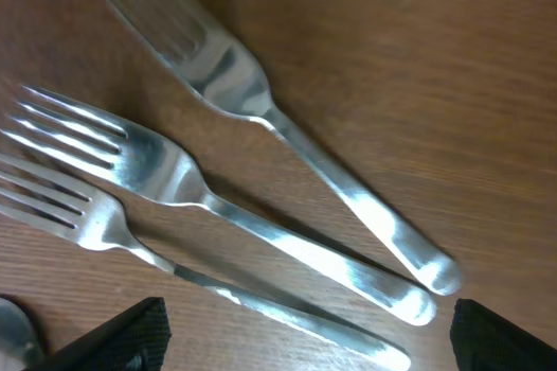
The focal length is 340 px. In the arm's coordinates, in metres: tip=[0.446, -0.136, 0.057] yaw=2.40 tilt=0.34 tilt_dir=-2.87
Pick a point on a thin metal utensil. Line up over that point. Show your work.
Thin metal utensil: pixel (143, 163)
Going straight down, the gripper lands at: (280, 246)
Offset right in the image ≈ -0.056 m
Offset up in the image ≈ 0.038 m
Image right, in the arm's axes = (cos(yaw), sin(yaw)) = (cos(2.40), sin(2.40)) = (-0.737, 0.675)
Image up, in the arm's axes = (-sin(yaw), cos(yaw)) = (-0.675, -0.737)
Move = offset right × image right + offset up × image up = -0.056 × (-0.737, 0.675) + 0.038 × (-0.675, -0.737) = (0.016, -0.066) m
Target = tip + move = (0.446, -0.136) + (0.016, -0.066) = (0.462, -0.202) m
Length of the move = √(0.016² + (-0.066)²) = 0.068 m
Lined up before moving (within 0.02 m)? 0.068 ≥ 0.02, so no
